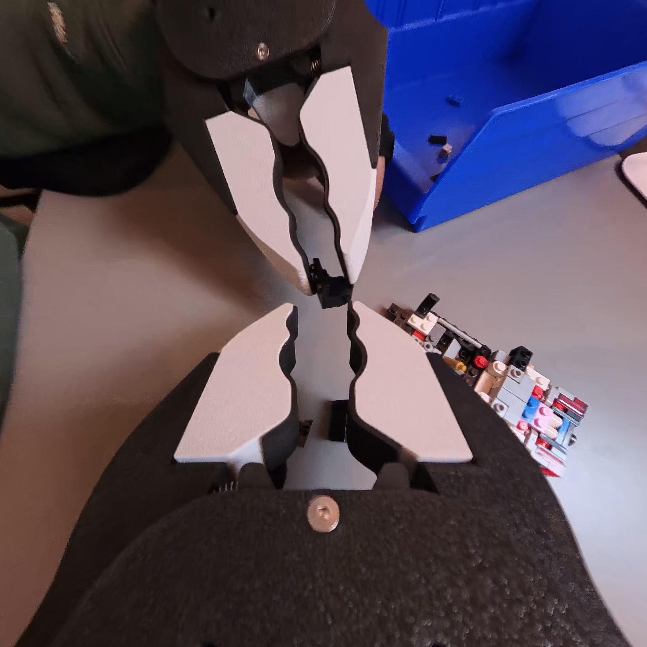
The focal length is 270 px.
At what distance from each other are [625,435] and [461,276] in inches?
5.63

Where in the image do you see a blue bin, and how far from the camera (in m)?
(525,140), 0.170 m

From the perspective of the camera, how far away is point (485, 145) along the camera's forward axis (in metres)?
0.15

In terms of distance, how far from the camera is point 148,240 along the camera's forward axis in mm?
223

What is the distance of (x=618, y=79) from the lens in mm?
154

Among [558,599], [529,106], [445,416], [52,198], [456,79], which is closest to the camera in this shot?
[558,599]

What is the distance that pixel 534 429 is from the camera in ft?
0.51

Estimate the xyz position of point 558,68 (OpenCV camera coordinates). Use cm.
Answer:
(26.3, -28.6, 30.5)

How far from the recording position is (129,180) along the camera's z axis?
238 mm

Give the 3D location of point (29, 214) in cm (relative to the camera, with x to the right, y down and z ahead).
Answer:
(-30.1, -11.1, 27.8)

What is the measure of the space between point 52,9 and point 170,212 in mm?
126

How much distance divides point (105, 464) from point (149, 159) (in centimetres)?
24.9

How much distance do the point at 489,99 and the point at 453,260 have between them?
0.766 feet

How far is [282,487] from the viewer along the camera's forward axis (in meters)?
0.16

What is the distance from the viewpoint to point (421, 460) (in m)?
0.06

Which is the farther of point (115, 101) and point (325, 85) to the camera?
point (115, 101)

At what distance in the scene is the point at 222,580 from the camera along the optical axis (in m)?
0.04

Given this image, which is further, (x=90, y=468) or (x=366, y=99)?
(x=90, y=468)
